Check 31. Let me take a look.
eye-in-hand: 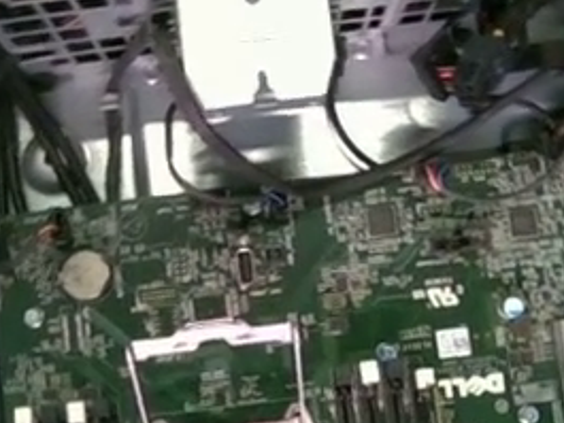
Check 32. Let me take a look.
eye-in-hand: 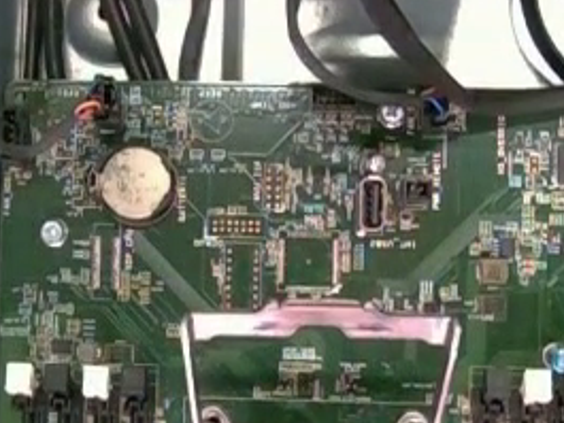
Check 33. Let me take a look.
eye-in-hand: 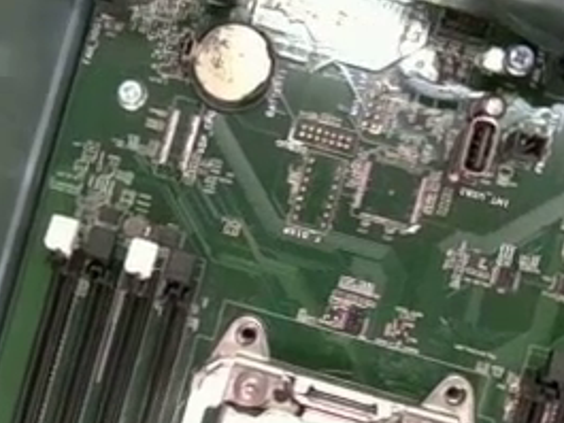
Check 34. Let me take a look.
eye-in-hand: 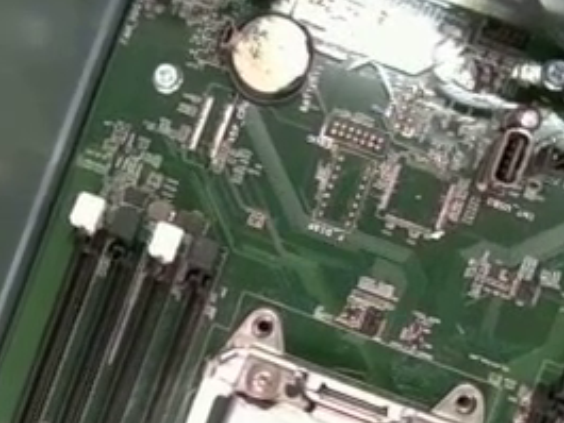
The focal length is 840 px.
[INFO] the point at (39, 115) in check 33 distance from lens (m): 0.214
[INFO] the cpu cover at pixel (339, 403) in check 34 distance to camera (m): 0.211
